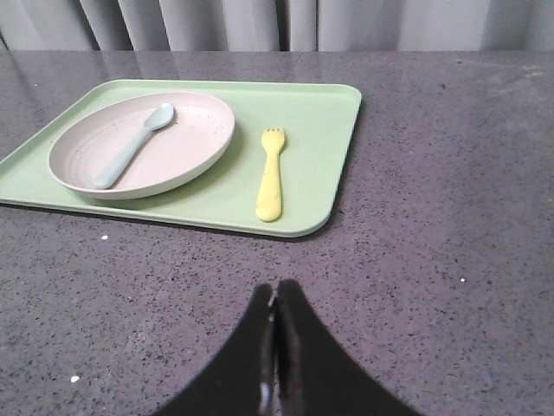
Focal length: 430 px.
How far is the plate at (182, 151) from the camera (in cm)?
42.3
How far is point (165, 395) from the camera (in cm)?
26.5
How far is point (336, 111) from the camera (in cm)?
50.5
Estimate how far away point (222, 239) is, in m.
0.36
